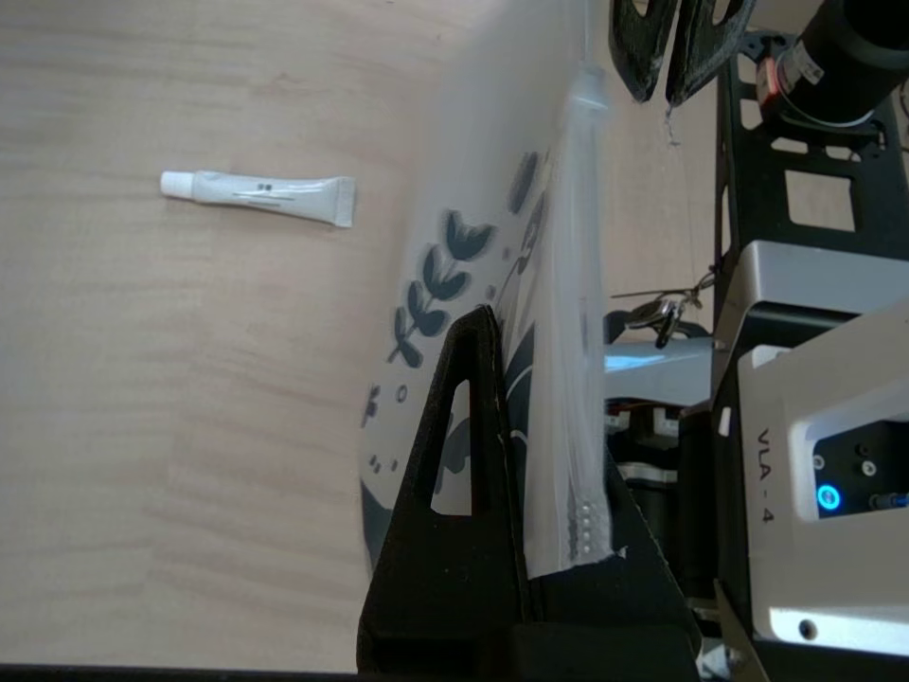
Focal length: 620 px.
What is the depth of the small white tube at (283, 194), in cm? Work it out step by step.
Real span ≈ 7.5 cm
Edge pixels: (161, 179), (353, 203)
Span in pixels = sqrt((353 - 161)^2 + (203 - 179)^2) = 193 px
Depth = focal length * real span / span in pixels = 620 * 7.5 / 193 = 24.1 cm
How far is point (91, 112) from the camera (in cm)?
25.5
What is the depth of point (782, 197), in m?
0.485
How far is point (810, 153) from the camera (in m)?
0.504
